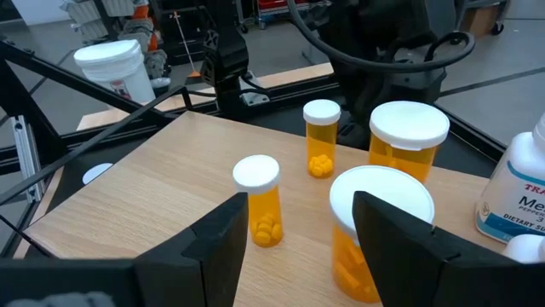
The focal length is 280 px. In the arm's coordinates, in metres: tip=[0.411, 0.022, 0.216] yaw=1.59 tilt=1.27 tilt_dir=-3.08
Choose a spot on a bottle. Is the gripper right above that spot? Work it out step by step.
Bottle: pixel (509, 217)
Where the gripper would land: (309, 296)
Offset right in the picture ≈ 0.121 m
Offset up in the picture ≈ 0.029 m
Picture right, in the arm's axes = (cos(yaw), sin(yaw)) = (cos(1.59), sin(1.59)) = (-0.019, 1.000)
Picture up, in the arm's axes = (-sin(yaw), cos(yaw)) = (-1.000, -0.019)
Move = offset right × picture right + offset up × picture up = 0.121 × (-0.019, 1.000) + 0.029 × (-1.000, -0.019) = (-0.031, 0.120) m
New position = tip + move = (0.411, 0.022) + (-0.031, 0.120) = (0.380, 0.142) m
Length of the move = √((-0.031)² + 0.120²) = 0.124 m
Lined up (within 0.02 m)? 0.124 ≥ 0.02, so no
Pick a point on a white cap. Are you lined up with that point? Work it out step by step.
White cap: pixel (410, 124)
Where the gripper would land: (309, 296)
Offset right in the picture ≈ 0.070 m
Offset up in the picture ≈ 0.068 m
Picture right, in the arm's axes = (cos(yaw), sin(yaw)) = (cos(1.59), sin(1.59)) = (-0.019, 1.000)
Picture up, in the arm's axes = (-sin(yaw), cos(yaw)) = (-1.000, -0.019)
Move = offset right × picture right + offset up × picture up = 0.070 × (-0.019, 1.000) + 0.068 × (-1.000, -0.019) = (-0.069, 0.069) m
New position = tip + move = (0.411, 0.022) + (-0.069, 0.069) = (0.342, 0.091) m
Length of the move = √((-0.069)² + 0.069²) = 0.098 m
Lined up (within 0.02 m)? 0.098 ≥ 0.02, so no
